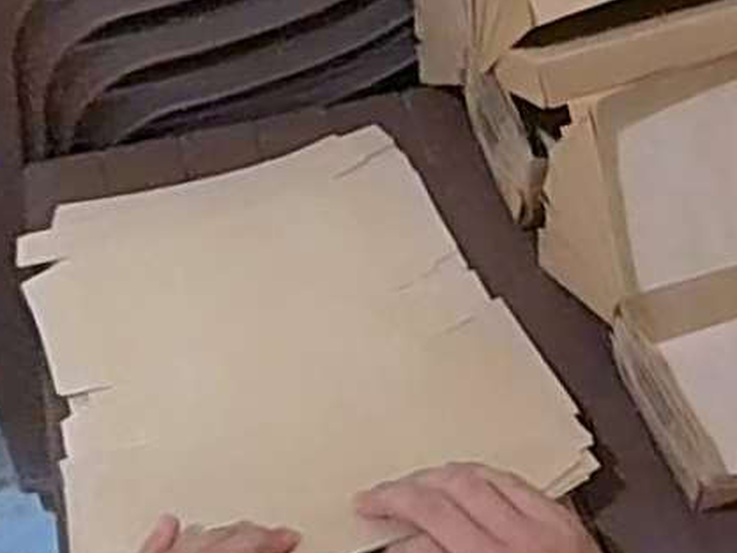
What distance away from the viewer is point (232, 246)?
727 mm

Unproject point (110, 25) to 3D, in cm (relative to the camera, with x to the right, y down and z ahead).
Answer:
(-18.3, -17.8, 81.6)

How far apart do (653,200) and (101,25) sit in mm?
424

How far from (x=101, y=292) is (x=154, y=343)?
0.054 metres

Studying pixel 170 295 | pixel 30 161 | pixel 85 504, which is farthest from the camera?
pixel 30 161

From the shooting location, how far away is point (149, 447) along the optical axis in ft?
2.054

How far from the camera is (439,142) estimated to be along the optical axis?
31.73 inches

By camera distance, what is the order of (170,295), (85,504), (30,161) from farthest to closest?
(30,161) → (170,295) → (85,504)

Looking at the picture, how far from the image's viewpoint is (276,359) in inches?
26.21

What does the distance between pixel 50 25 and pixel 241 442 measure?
1.175 feet

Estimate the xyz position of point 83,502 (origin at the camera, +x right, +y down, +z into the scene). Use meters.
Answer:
(-0.150, 0.120, 0.604)

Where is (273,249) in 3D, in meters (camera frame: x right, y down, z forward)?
(-0.060, -0.017, 0.722)

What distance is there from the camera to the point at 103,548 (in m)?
0.575

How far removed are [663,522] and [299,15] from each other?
0.460 metres

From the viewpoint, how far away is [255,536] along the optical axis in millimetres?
531

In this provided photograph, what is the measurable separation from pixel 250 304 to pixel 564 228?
0.650ft

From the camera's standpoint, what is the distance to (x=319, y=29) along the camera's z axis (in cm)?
85.1

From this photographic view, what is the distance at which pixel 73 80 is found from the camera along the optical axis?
32.26 inches

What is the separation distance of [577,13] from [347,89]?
25.6 centimetres

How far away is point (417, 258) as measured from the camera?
0.714 m

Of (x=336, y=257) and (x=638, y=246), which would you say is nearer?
(x=638, y=246)

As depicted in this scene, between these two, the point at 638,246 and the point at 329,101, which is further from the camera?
the point at 329,101

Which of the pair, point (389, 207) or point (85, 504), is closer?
point (85, 504)
